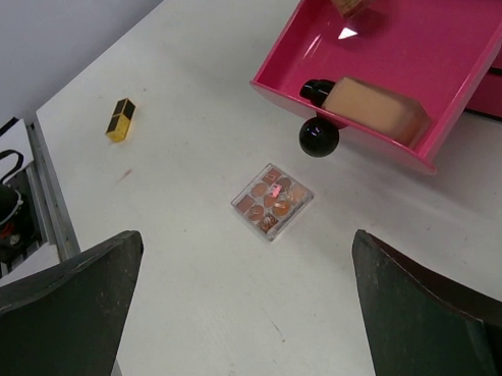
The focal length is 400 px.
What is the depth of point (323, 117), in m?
0.294
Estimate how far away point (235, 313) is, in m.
0.383
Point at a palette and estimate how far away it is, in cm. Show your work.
Position in the image: (274, 198)
Opposite edges: (249, 223), (293, 178)
Apparent size = sqrt((293 - 249)^2 + (223 - 178)^2) = 63 px
Actual size ≈ 6.8 cm
Depth = focal length * actual size / apparent size = 400 * 6.8 / 63 = 43.2 cm
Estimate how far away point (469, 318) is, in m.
0.072
